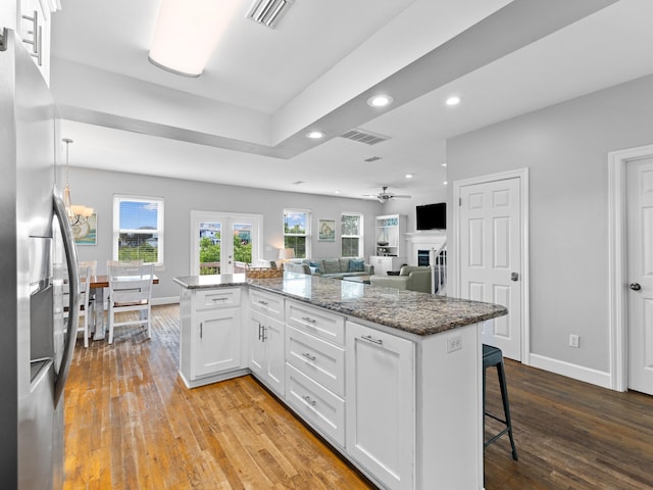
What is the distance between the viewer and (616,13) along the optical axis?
199 cm

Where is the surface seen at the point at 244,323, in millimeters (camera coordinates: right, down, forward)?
(-781, 742, 3070)

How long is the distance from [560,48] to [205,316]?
11.5ft

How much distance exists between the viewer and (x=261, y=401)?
261 centimetres

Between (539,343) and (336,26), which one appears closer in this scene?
(336,26)

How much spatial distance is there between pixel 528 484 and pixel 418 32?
254cm

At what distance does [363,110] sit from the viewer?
8.34ft

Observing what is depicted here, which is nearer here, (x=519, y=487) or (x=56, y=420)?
(x=56, y=420)

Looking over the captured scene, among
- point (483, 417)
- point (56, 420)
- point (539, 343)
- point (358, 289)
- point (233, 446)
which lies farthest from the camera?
point (539, 343)

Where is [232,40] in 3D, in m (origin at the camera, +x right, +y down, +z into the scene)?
(-0.66, -1.42, 2.25)

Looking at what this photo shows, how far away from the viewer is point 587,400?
2627mm

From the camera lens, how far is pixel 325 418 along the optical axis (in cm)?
199

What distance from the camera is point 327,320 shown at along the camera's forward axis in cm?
198

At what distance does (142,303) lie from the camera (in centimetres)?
439

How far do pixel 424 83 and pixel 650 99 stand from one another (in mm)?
2095

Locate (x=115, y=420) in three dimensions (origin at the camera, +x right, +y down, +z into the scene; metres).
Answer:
(-1.52, 1.27, 2.33)

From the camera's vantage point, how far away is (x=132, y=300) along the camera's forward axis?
13.8 feet

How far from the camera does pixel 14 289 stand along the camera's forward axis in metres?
0.64

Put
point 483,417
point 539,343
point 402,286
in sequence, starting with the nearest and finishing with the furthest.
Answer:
point 483,417 < point 539,343 < point 402,286

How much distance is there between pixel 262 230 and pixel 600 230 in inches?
261

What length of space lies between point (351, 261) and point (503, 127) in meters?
6.04

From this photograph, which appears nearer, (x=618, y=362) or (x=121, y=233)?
(x=618, y=362)

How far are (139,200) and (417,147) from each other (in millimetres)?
5591
